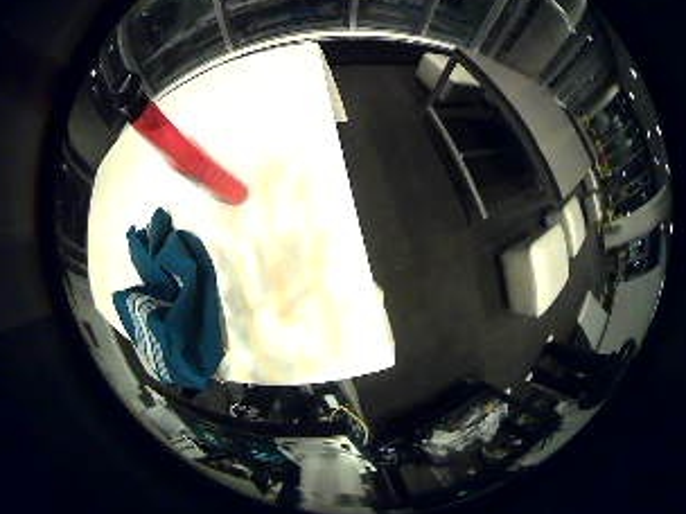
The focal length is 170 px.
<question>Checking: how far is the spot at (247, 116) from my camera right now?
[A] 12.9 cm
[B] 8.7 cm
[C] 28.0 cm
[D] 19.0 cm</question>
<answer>[C] 28.0 cm</answer>
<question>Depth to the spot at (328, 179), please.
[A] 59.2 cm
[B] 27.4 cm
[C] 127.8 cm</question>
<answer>[B] 27.4 cm</answer>
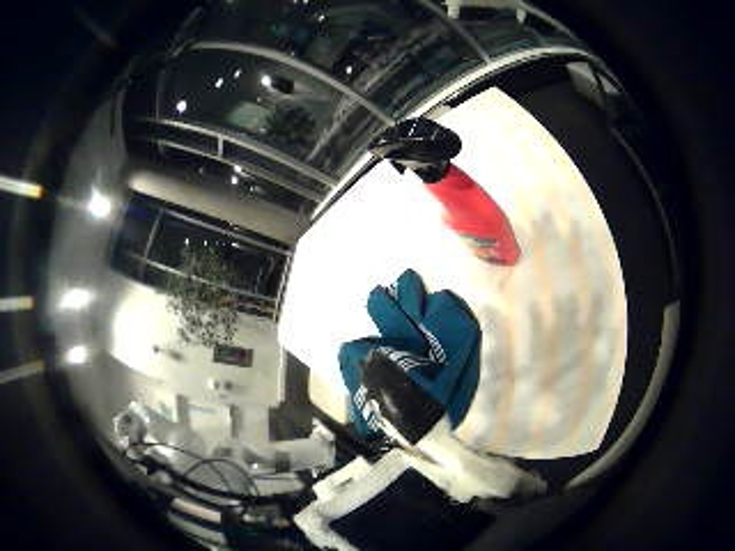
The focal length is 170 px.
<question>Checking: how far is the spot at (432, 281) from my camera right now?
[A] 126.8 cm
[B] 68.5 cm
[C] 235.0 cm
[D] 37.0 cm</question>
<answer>[D] 37.0 cm</answer>
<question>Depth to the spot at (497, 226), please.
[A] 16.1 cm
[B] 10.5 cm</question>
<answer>[A] 16.1 cm</answer>
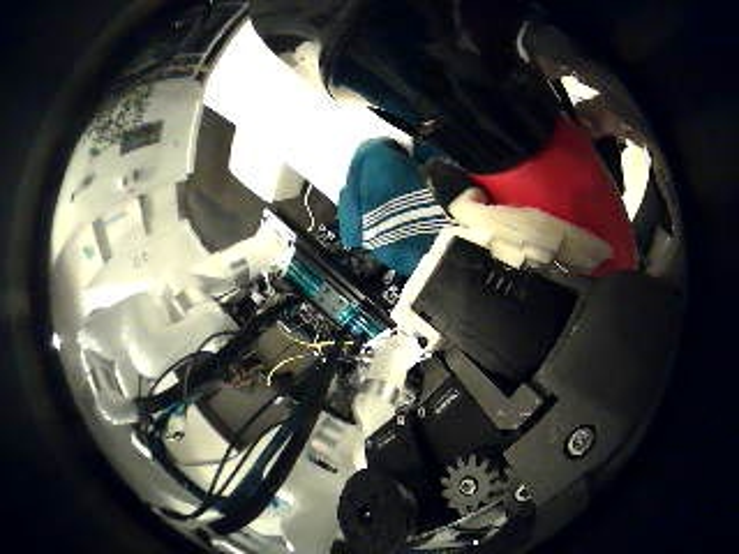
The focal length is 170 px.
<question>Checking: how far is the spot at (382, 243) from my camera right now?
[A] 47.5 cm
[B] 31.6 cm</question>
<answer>[B] 31.6 cm</answer>
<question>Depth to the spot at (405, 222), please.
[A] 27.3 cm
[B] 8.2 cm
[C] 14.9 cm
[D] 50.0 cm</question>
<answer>[A] 27.3 cm</answer>
